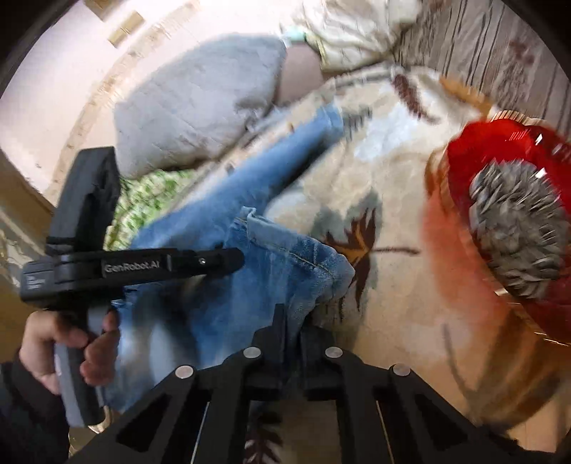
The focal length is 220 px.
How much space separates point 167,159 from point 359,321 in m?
0.559

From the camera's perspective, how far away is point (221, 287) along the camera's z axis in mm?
176

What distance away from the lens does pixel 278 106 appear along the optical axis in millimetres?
478

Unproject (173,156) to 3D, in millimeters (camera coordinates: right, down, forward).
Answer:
(-286, -237, 456)

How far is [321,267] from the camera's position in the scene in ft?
0.427

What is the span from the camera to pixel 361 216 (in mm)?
191

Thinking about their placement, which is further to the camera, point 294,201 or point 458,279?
point 294,201

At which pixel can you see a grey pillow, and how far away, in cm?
(200,104), 38.5 cm

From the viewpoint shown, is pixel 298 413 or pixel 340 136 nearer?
pixel 298 413

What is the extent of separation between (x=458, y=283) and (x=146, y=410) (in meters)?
0.179

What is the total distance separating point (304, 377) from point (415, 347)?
3.47 inches

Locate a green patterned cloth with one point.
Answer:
[142, 192]

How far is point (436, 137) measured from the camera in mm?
185

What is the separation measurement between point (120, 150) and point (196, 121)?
1.168 ft

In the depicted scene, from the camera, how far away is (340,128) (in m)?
0.239

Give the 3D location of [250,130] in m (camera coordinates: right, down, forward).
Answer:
(-0.085, -0.267, 0.430)

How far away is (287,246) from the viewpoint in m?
0.146

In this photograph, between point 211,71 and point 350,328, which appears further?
point 211,71

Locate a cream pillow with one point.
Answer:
(350,28)

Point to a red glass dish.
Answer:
[500, 150]

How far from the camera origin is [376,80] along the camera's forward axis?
0.334 meters
